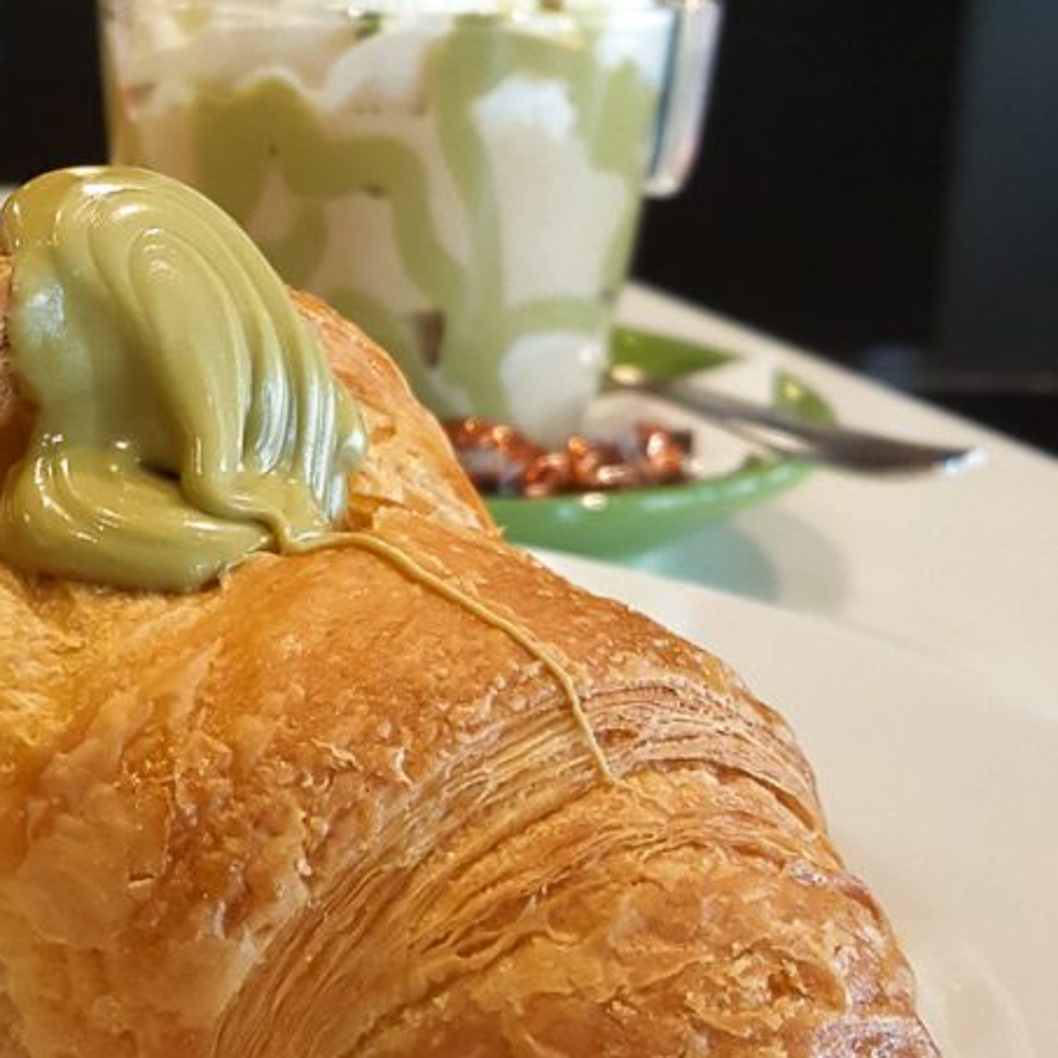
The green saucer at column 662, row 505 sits 20.5 inches from the camera.
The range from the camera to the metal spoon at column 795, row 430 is 22.8 inches.
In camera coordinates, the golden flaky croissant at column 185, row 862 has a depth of 14.1 inches.
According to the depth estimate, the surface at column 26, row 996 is 14.4 inches from the camera.
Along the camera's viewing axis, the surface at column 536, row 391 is 23.4 inches out.
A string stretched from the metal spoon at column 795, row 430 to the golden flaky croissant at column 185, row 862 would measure 9.7 inches.
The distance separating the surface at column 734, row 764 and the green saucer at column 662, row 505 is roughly 6.0 inches.
